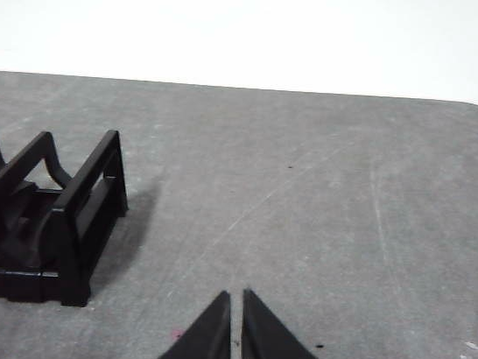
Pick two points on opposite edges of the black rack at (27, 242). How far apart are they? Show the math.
Actual span ≈ 12.5 cm
Edge pixels: (35, 301), (38, 135)
Apparent span = sqrt((38 - 35)^2 + (301 - 135)^2) = 166 px
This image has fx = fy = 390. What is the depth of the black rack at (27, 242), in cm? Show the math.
Distance = focal length * actual span / apparent span = 390 * 12.5 / 166 = 29.4 cm
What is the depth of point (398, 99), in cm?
69.9
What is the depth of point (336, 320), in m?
0.273
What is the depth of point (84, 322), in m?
0.258
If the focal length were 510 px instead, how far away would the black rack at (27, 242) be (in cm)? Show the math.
Distance = focal length * actual span / apparent span = 510 * 12.5 / 166 = 38.4 cm
